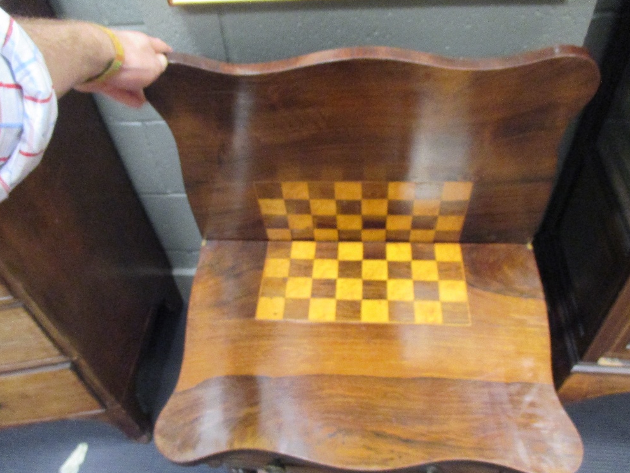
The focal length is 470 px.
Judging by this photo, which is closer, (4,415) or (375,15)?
(375,15)

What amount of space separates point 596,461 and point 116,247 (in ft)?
4.35

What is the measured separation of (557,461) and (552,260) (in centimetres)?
66

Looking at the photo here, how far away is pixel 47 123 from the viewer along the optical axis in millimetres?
514

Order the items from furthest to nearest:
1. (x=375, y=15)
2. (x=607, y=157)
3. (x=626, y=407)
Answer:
(x=626, y=407) > (x=607, y=157) > (x=375, y=15)

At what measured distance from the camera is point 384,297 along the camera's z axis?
0.91m

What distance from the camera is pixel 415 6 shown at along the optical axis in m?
0.81

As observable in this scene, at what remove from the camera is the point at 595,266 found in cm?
101

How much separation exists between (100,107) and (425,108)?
76 cm

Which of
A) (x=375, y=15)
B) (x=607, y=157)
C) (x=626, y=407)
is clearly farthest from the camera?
(x=626, y=407)

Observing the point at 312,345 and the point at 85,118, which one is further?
the point at 85,118

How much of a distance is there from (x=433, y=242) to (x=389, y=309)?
0.19 m

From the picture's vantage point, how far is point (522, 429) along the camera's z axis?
0.74 meters

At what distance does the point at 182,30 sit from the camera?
0.87 m

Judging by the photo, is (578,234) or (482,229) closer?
(482,229)

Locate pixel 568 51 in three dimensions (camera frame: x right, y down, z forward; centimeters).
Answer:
(36, -26, 66)

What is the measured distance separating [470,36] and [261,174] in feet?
1.48

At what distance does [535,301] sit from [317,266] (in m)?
0.42

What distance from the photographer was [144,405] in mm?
1350

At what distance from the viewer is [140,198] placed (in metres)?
1.30

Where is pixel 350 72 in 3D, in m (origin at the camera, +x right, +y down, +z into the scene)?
(0.05, -0.24, 0.70)

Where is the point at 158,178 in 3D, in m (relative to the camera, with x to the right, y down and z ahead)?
(-0.41, -0.15, 1.24)

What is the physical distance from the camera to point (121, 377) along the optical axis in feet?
3.82
